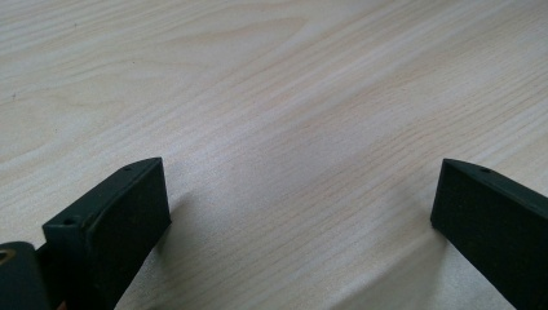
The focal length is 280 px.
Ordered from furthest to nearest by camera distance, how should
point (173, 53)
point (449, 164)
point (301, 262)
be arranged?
point (173, 53), point (301, 262), point (449, 164)

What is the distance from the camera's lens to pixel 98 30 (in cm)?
17.3

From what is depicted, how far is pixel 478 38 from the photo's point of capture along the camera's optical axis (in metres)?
0.172

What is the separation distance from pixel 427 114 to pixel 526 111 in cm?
5.4

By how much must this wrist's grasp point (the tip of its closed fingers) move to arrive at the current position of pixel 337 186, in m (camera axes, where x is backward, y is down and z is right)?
(-0.016, 0.007, 0.020)

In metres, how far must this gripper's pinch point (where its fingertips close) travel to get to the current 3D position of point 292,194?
0.018

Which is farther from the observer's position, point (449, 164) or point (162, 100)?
point (162, 100)

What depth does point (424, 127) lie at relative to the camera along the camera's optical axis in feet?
0.471

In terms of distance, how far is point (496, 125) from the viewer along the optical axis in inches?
5.69

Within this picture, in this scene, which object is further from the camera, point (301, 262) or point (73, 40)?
point (73, 40)

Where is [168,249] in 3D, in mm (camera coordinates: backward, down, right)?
(-113, 38, -43)

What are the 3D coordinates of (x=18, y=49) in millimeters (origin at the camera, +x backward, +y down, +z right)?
(-165, -63, -151)

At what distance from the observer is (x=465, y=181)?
0.082 metres

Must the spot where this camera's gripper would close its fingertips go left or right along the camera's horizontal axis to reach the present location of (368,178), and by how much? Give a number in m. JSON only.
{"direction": "right", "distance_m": 0.035}

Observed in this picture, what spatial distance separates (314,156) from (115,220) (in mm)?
91

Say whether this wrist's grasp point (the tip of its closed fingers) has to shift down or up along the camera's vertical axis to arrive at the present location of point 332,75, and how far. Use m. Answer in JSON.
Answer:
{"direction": "up", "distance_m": 0.052}

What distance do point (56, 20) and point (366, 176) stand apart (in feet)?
0.689

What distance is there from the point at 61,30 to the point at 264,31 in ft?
0.414

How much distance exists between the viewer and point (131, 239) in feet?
0.245

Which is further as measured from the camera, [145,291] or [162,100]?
[162,100]

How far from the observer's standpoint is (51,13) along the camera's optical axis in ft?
0.586

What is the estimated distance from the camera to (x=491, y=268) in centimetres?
7.6

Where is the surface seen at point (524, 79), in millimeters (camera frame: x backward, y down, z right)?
(-158, -43, 142)

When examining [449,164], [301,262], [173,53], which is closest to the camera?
[449,164]

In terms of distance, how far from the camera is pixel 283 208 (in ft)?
0.411

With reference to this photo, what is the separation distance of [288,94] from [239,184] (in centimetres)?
5.6

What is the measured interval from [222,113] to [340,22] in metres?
0.096
